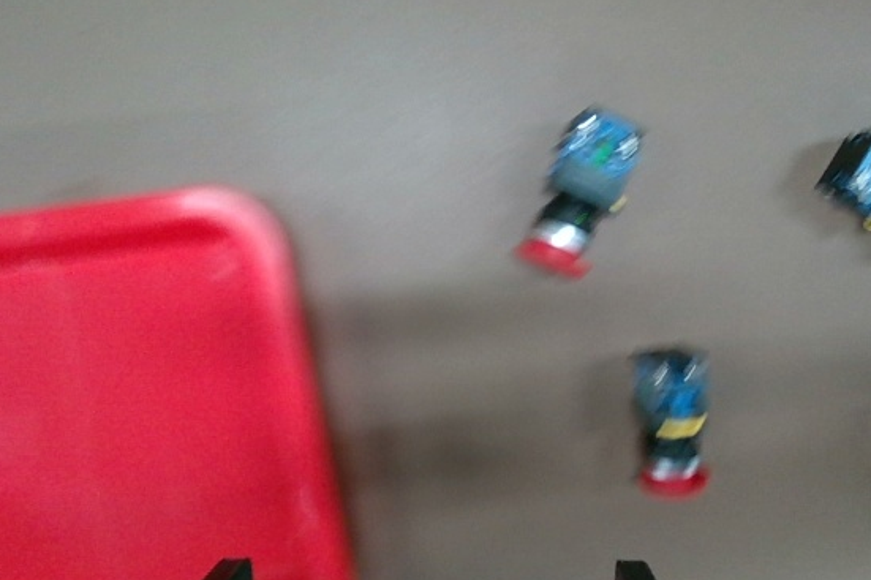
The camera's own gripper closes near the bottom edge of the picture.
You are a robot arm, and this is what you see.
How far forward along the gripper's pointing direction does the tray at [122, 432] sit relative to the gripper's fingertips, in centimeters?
16.4 centimeters from the fingertips.
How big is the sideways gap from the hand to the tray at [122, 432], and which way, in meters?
Around 0.180 meters left.
